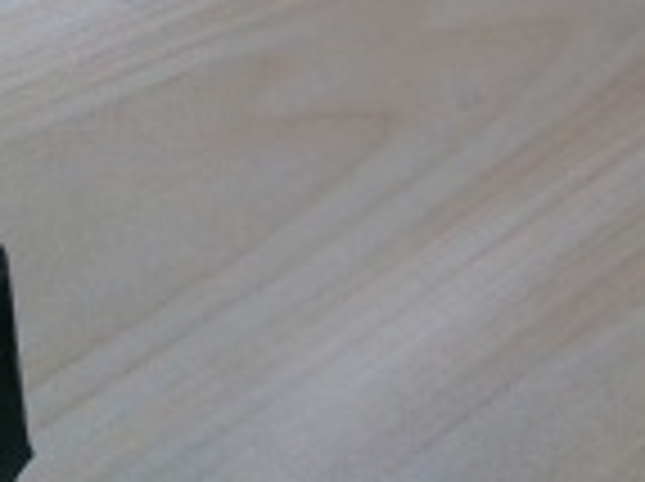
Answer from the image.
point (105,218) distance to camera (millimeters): 145
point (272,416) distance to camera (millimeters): 131
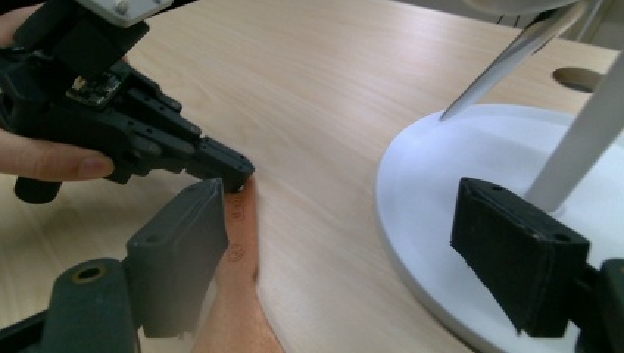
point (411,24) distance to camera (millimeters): 416
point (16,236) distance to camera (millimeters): 214
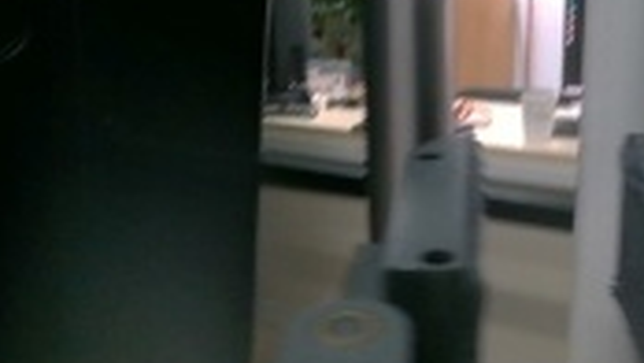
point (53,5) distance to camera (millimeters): 1536
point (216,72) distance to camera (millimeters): 1441
